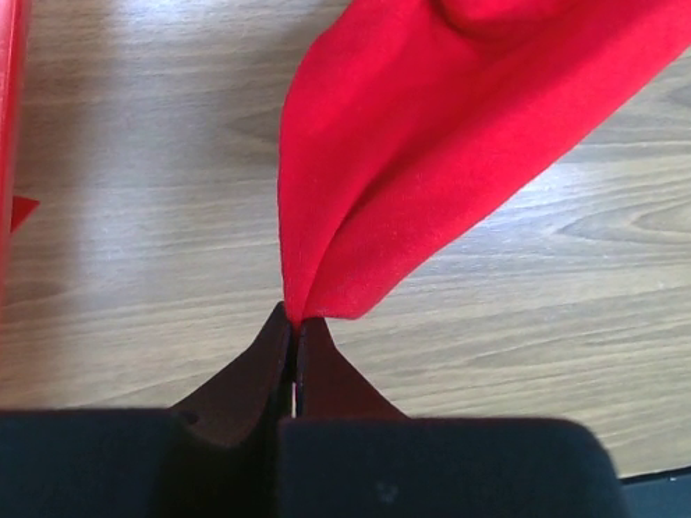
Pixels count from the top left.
more distant of the surface at <560, 307> / the cloth at <472, 87>:
the surface at <560, 307>
the surface at <658, 141> depth from viewpoint:
28.3 cm
foreground pick, the surface at <670, 368> vs the surface at <340, 259>:
the surface at <340, 259>
viewer distance to the surface at <581, 88>:
19.1 cm
the surface at <532, 137> depth value:
18.8 cm
